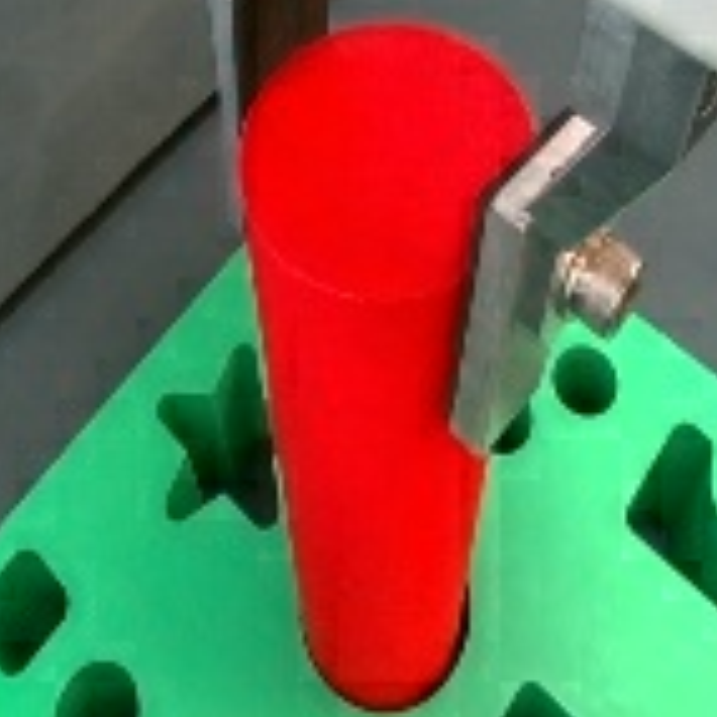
the surface at (613, 593) z distance from camera: 0.24m
the surface at (315, 209) z distance from camera: 0.13m
the surface at (224, 527) z distance from camera: 0.25m
the surface at (431, 58) z distance from camera: 0.14m
the surface at (249, 371) z distance from camera: 0.29m
